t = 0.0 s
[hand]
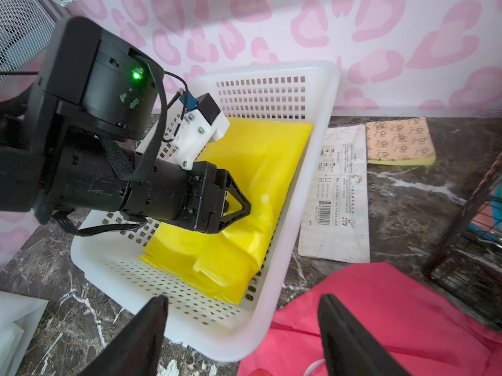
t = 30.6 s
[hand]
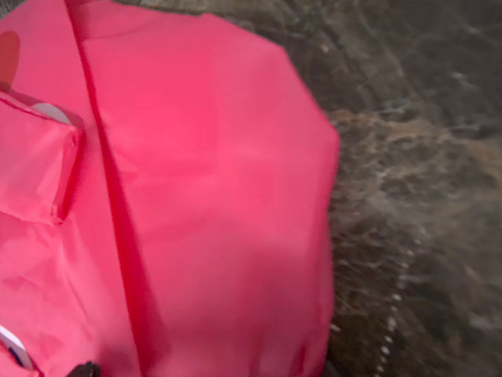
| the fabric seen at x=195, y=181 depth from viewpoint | 103 mm |
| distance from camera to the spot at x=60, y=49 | 119 mm |
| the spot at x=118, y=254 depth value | 103 mm |
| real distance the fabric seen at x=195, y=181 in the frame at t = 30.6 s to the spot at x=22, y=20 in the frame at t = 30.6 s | 118 mm |
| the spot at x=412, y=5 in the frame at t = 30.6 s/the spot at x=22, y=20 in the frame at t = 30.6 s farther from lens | The spot at x=22, y=20 in the frame at t = 30.6 s |
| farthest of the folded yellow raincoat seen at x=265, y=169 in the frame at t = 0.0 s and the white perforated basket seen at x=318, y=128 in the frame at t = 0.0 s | The folded yellow raincoat |
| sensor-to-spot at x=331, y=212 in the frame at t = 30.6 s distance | 107 mm |
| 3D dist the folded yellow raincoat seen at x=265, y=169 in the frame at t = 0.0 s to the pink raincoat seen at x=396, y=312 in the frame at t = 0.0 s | 201 mm |
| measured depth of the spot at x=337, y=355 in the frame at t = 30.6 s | 100 mm |
